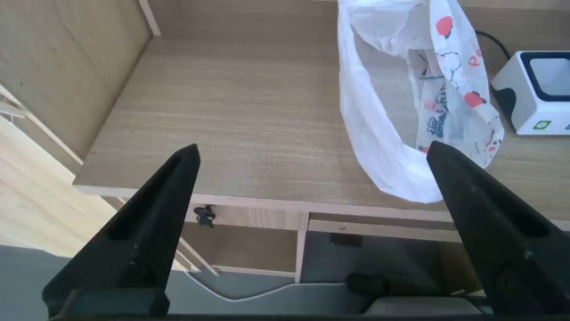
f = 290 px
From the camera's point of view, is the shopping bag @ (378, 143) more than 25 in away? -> no
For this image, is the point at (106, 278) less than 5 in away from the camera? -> yes
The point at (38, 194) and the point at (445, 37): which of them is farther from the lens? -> the point at (38, 194)
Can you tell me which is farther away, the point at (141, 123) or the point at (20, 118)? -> the point at (141, 123)
